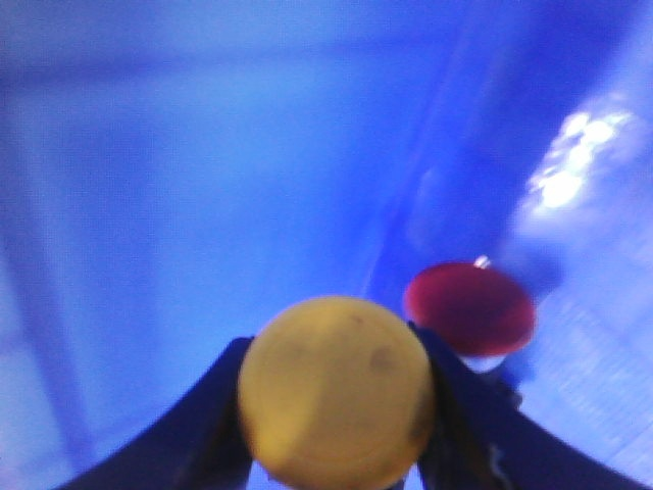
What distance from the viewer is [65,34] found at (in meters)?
0.09

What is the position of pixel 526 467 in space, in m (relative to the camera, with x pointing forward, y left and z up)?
(0.064, -0.026, -0.030)

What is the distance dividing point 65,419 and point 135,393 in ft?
0.08

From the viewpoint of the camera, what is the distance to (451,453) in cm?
8.1

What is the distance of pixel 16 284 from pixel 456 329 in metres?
0.12

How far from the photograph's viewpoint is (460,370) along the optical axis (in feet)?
0.30

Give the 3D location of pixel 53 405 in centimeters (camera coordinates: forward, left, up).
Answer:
(16.3, 8.7, -5.5)

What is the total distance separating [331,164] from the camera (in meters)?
0.16

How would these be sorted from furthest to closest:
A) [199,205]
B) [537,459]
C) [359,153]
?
[359,153]
[199,205]
[537,459]

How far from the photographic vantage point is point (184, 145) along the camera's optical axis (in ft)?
0.40

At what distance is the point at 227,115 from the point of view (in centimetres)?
12.4

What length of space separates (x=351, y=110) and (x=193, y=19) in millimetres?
57

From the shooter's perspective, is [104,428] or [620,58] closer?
[620,58]

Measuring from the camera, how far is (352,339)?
3.74 inches

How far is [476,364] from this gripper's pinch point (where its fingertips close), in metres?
0.05

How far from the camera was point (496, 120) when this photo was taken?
15.6 cm

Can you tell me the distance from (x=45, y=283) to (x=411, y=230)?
127 mm

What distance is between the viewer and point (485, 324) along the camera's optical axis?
0.478 feet

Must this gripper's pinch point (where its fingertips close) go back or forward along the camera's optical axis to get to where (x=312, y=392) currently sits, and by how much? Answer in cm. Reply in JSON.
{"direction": "back", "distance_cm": 2.7}

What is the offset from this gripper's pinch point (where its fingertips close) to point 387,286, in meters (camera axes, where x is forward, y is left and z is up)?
(0.101, -0.025, 0.009)

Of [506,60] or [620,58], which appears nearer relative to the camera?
[620,58]

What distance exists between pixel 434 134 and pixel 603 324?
7.9cm

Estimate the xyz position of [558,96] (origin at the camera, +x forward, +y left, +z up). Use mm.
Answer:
(139, -65, 37)

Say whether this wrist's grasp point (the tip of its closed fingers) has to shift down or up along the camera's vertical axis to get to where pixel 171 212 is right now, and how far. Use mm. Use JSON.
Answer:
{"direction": "up", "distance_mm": 37}

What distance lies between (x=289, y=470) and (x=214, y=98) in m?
0.08

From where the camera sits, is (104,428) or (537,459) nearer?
(537,459)

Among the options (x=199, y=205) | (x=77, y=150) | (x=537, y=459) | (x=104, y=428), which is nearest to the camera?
(x=537, y=459)
